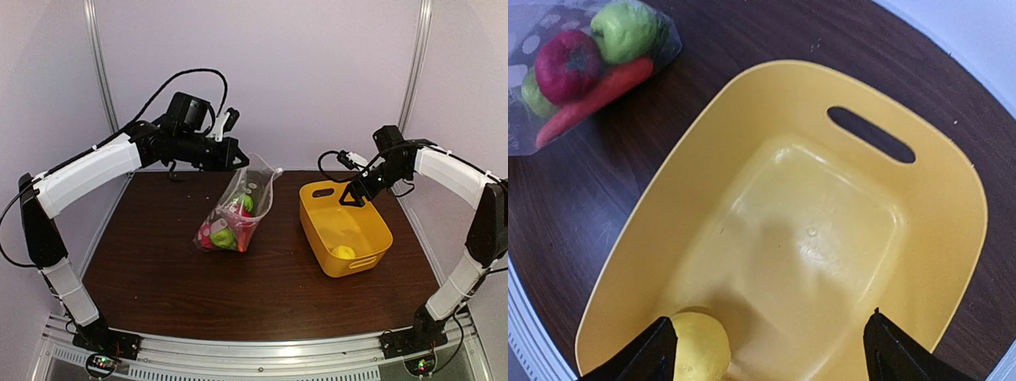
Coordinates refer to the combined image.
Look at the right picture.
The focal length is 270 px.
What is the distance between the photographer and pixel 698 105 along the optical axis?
0.304 m

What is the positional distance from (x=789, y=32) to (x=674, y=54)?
0.157 meters

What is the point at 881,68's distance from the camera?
0.293m

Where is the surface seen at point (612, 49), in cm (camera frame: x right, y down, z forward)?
(-15.9, -14.4, 22.1)

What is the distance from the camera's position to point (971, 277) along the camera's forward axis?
0.235 metres

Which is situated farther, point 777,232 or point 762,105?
point 777,232

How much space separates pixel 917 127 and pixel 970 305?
0.754 ft

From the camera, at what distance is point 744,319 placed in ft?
0.818

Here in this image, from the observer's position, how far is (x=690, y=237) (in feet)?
0.830

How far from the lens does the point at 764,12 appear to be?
327mm

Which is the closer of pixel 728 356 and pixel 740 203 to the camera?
pixel 728 356

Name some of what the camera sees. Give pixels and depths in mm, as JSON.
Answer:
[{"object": "orange carrot", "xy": [598, 91], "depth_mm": 236}, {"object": "yellow fruit", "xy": [700, 346], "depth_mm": 191}]

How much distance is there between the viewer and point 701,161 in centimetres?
19.8

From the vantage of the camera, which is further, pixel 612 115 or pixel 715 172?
pixel 612 115

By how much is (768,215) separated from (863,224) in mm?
96

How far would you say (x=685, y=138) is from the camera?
166 millimetres

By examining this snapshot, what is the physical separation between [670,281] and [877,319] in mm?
225

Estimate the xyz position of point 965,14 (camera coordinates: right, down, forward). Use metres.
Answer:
(0.267, -0.235, 0.239)
